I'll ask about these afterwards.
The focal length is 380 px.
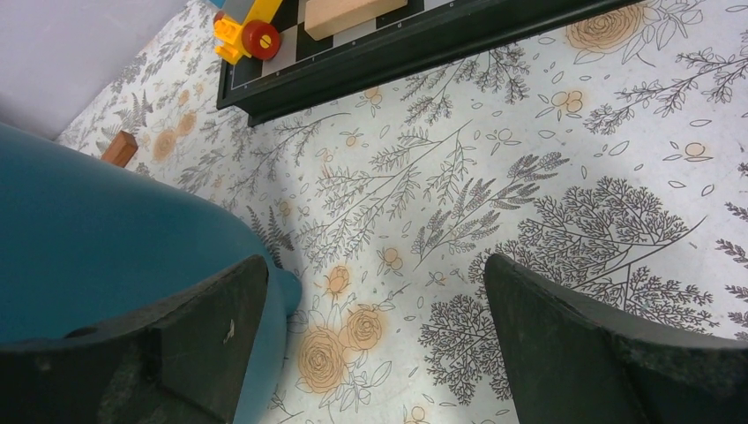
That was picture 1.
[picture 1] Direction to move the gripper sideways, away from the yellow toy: right.
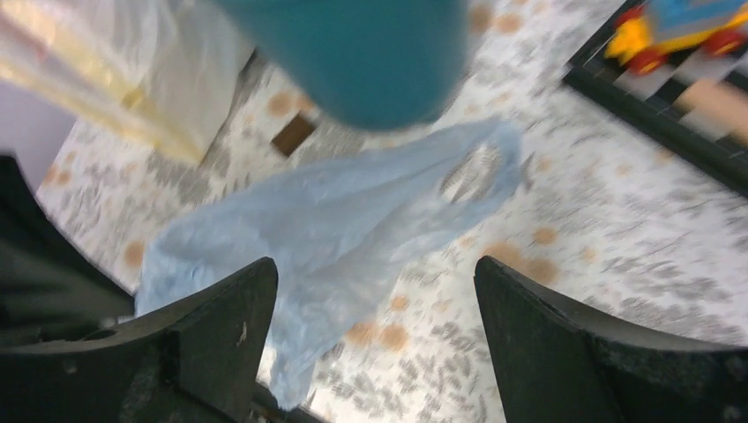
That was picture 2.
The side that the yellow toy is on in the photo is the right.
